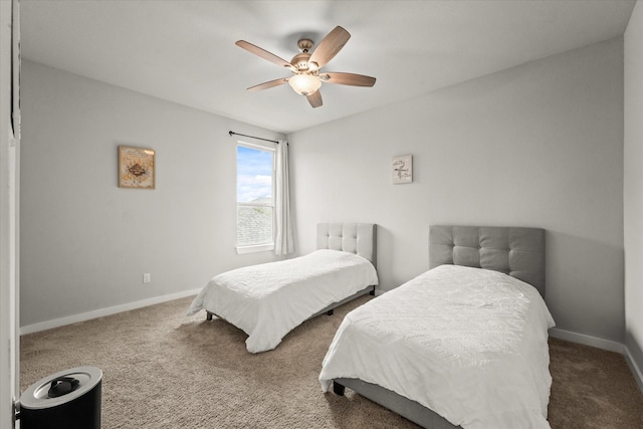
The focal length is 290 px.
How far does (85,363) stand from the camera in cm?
226

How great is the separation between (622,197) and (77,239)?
5.11 meters

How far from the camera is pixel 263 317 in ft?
7.97

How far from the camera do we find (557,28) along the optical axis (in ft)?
7.38

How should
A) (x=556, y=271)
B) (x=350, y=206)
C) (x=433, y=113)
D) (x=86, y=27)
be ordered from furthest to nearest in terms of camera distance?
(x=350, y=206) > (x=433, y=113) > (x=556, y=271) > (x=86, y=27)

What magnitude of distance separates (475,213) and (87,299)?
14.1 feet

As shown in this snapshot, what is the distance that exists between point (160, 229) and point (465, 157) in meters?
3.78

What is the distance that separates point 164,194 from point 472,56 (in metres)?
3.77

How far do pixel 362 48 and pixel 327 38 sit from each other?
0.73m

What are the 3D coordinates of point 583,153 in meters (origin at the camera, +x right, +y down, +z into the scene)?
(2.29, -0.54, 2.50)

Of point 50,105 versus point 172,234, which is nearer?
point 50,105

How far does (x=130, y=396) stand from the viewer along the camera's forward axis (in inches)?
73.5

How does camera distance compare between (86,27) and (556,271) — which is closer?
(86,27)

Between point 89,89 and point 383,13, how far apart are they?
311 cm

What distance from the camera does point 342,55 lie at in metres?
2.61

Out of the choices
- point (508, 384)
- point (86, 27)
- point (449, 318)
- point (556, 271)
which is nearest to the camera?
point (508, 384)

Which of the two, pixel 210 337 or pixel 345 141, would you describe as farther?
pixel 345 141

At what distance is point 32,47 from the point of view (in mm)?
2496

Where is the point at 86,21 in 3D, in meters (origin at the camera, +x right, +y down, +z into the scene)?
(-1.78, -1.47, 2.17)

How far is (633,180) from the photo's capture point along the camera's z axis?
207 centimetres

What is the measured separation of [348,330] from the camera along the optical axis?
181cm

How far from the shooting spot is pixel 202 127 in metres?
4.02

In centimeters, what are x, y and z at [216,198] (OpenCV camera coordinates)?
(-155, -24, 422)
